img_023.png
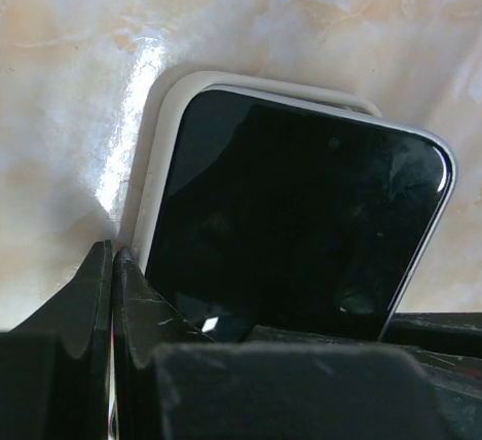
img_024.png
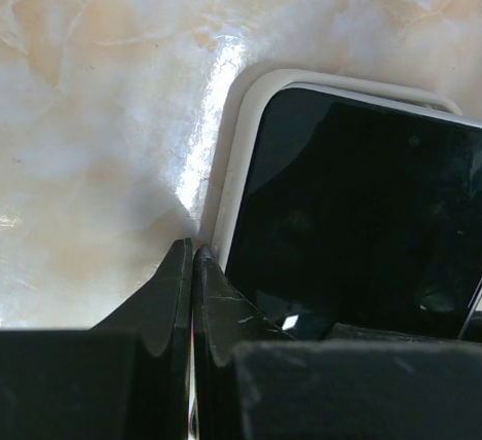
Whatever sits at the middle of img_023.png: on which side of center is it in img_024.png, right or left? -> Right
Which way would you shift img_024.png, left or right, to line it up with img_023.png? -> Left
